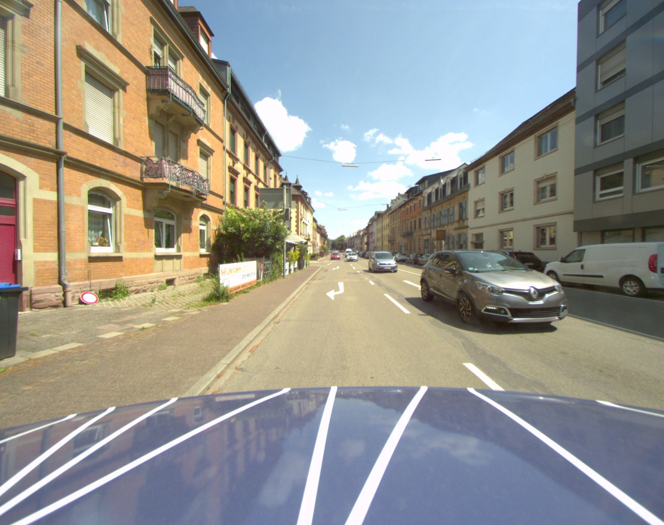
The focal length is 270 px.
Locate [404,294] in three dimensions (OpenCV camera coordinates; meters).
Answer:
(2.90, 1.25, 10.67)

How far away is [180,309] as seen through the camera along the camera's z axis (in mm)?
7670

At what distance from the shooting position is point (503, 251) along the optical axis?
2119cm

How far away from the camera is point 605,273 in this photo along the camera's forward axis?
951cm

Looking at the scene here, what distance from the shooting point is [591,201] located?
13372mm

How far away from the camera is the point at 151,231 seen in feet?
33.4

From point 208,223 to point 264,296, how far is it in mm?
7002

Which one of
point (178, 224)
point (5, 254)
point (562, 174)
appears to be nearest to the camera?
point (5, 254)

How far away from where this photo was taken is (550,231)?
54.9ft

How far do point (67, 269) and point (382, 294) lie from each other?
9.53 metres

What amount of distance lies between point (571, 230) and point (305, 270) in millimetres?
18040

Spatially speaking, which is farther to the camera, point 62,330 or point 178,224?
point 178,224

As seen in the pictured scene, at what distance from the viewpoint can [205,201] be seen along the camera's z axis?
1240 centimetres

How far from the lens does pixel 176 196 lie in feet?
34.3

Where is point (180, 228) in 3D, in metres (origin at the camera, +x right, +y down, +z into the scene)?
(-6.82, -1.52, 12.00)

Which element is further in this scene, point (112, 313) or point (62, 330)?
point (112, 313)

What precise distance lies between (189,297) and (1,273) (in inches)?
167

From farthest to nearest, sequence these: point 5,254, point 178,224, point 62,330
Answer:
point 178,224 → point 5,254 → point 62,330

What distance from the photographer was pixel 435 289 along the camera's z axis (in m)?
7.22

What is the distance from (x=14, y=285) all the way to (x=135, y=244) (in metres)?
3.44

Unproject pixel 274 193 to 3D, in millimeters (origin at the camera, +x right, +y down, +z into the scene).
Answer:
(-3305, -4003, 15320)

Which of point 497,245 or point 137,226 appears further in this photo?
point 497,245

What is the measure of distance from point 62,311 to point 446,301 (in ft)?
31.8
